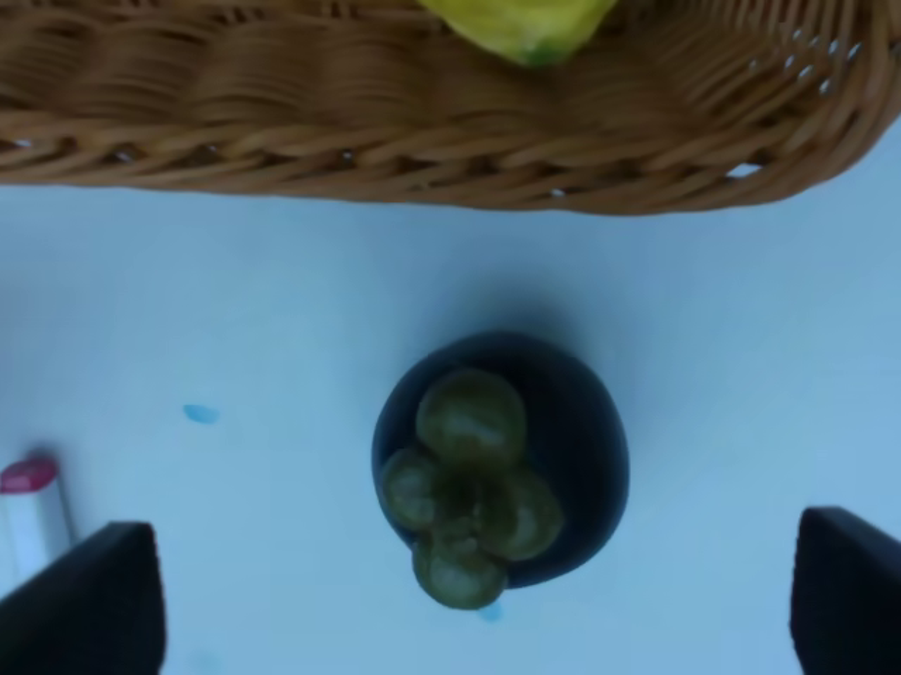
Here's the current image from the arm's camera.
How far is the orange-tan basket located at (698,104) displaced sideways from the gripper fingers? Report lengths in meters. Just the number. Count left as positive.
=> -0.044
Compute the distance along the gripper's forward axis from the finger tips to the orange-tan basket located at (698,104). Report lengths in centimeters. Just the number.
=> 7.1
